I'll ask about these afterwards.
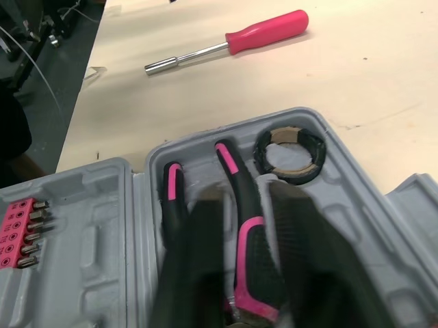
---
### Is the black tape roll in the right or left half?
right

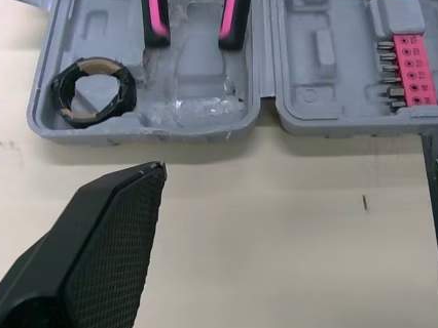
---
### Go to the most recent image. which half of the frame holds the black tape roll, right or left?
left

